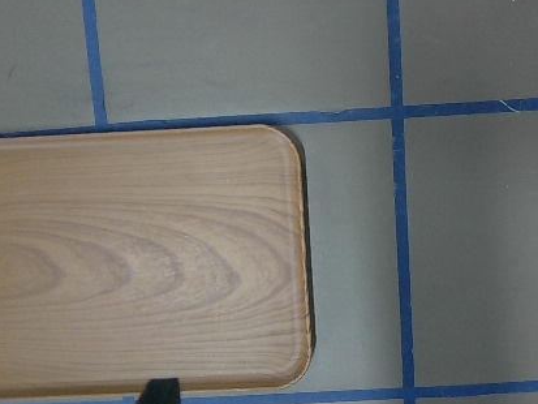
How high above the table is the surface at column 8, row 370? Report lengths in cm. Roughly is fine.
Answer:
It's 0 centimetres up.
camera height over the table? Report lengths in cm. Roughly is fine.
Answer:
It's 50 centimetres up.
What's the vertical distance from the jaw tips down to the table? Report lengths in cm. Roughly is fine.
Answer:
I'd estimate 34 centimetres.
